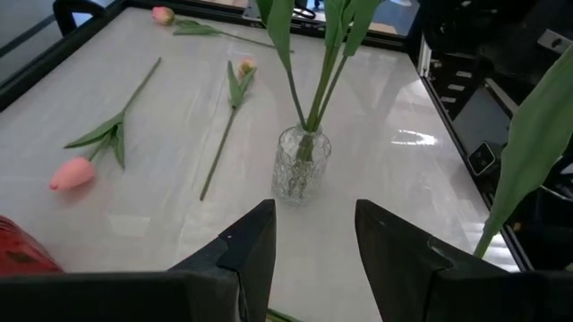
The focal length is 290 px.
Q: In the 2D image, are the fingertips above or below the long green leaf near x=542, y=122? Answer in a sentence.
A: The fingertips appear below the long green leaf near x=542, y=122 in the 2D image.
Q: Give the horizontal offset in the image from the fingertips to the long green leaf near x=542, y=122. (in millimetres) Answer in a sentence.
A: Lining my fingers up with the long green leaf near x=542, y=122 takes a sideways move of 91 mm to the right.
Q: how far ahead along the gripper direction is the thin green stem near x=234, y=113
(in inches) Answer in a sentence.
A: The thin green stem near x=234, y=113 lies ahead of the gripper tips, along the gripper axis, by 15.1 in.
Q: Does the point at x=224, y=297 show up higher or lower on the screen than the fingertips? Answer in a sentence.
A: The point at x=224, y=297 is lower in the photo.
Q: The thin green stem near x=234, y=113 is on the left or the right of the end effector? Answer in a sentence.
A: From the hand's current position, the thin green stem near x=234, y=113 is to the left.
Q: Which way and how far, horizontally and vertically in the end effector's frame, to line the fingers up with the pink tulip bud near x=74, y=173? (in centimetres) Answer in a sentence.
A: Aligning the claw with the pink tulip bud near x=74, y=173 in the gripper's own frame takes 25.7 cm to the left and 6.8 cm down.
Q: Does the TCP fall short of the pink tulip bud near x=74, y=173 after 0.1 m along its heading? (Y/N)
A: Y
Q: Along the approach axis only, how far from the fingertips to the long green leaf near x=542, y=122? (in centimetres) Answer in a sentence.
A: Projected onto the approach axis, the distance from the fingertips to the long green leaf near x=542, y=122 comes to 1.7 cm.
